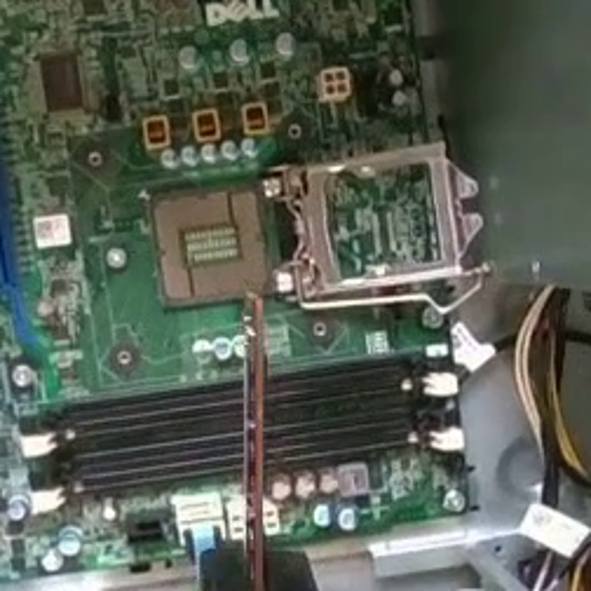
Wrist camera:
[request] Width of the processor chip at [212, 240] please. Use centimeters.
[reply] 4.0
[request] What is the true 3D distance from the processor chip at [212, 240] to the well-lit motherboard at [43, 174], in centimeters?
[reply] 6.8
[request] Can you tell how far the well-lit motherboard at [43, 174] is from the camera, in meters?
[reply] 0.347
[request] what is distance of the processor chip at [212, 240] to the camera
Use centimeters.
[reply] 34.9
